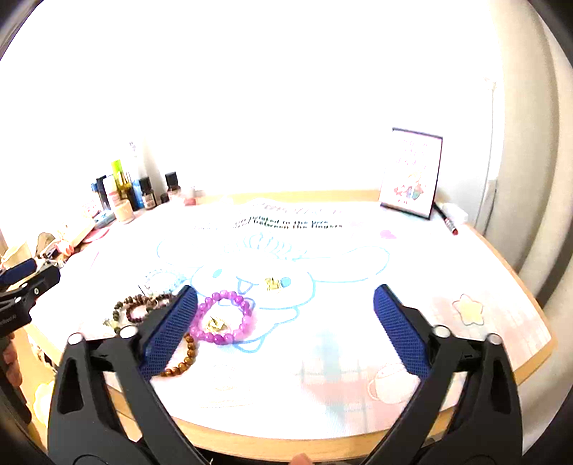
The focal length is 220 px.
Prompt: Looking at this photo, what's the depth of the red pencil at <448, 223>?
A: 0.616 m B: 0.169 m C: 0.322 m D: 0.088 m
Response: C: 0.322 m

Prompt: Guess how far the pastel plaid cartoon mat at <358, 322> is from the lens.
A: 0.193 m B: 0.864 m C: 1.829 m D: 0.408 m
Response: A: 0.193 m

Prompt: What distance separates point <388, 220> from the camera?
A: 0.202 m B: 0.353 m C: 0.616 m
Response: B: 0.353 m

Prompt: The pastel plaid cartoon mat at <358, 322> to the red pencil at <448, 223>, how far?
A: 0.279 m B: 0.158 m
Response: A: 0.279 m

